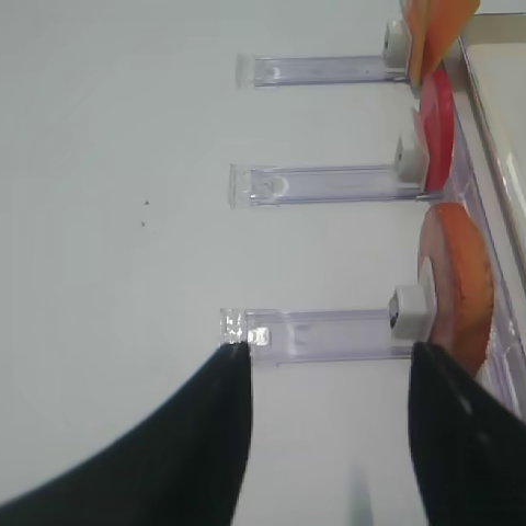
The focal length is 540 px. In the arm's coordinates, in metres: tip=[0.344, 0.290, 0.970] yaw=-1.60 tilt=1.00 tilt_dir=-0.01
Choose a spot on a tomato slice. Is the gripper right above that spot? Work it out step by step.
Tomato slice: pixel (437, 129)
Spot straight below the gripper: (340, 514)
Error right in the picture: about 0.070 m
Error up in the picture: about 0.212 m
Picture right, in the arm's axes = (cos(yaw), sin(yaw)) = (cos(-1.60), sin(-1.60)) = (-0.029, -1.000)
Picture up, in the arm's axes = (-sin(yaw), cos(yaw)) = (1.000, -0.029)
Move = error right * picture right + error up * picture up = 0.070 * (-0.029, -1.000) + 0.212 * (1.000, -0.029) = (0.210, -0.076) m
New position = tip + move = (0.344, 0.290) + (0.210, -0.076) = (0.554, 0.214) m
Distance to move = sqrt(0.210^2 + (-0.076)^2) = 0.223 m
Lined up (within 0.02 m)? 0.223 >= 0.02, so no
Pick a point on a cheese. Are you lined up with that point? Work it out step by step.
Cheese: pixel (433, 27)
Spot straight below the gripper: (340, 514)
Error right in the picture: about 0.087 m
Error up in the picture: about 0.348 m
Picture right, in the arm's axes = (cos(yaw), sin(yaw)) = (cos(-1.60), sin(-1.60)) = (-0.029, -1.000)
Picture up, in the arm's axes = (-sin(yaw), cos(yaw)) = (1.000, -0.029)
Move = error right * picture right + error up * picture up = 0.087 * (-0.029, -1.000) + 0.348 * (1.000, -0.029) = (0.345, -0.097) m
New position = tip + move = (0.344, 0.290) + (0.345, -0.097) = (0.689, 0.193) m
Distance to move = sqrt(0.345^2 + (-0.097)^2) = 0.358 m
Lined up (within 0.02 m)? 0.358 >= 0.02, so no
